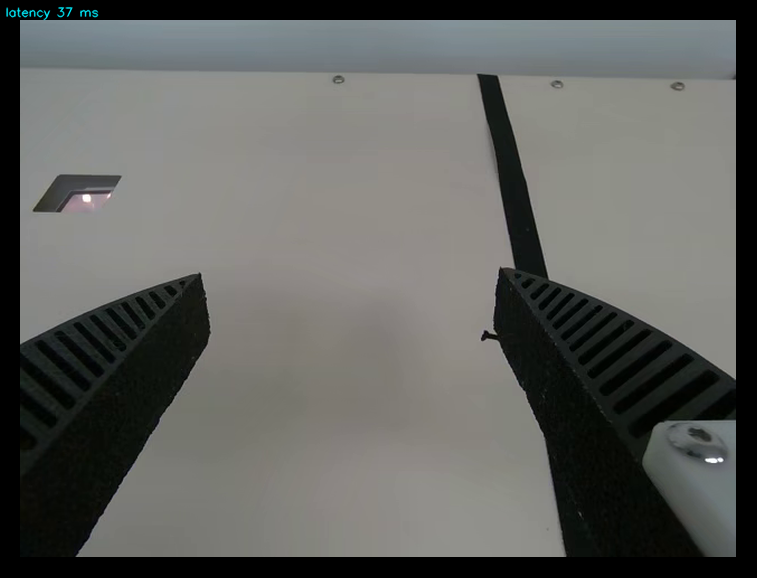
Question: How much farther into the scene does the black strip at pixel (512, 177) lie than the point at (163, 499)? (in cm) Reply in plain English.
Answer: Roughly 16.3 centimetres farther from the camera.

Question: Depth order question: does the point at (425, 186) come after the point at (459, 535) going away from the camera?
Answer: yes

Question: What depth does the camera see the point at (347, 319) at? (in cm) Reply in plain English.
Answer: Roughly 31.9 centimetres from the viewpoint.

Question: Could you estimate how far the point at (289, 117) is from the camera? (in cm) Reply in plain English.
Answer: It's roughly 47.4 centimetres from the lens.

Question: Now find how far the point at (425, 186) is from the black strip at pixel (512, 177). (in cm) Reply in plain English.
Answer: Looks like 8.3 centimetres.

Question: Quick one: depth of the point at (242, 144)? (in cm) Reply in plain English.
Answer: 44.6 centimetres.

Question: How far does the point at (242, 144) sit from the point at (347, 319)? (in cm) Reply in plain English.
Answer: About 24.1 centimetres apart.

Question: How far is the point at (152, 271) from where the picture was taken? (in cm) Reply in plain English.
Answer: I'd say 34.7 centimetres.

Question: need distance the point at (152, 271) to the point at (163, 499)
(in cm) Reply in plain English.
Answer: Around 17.7 centimetres.

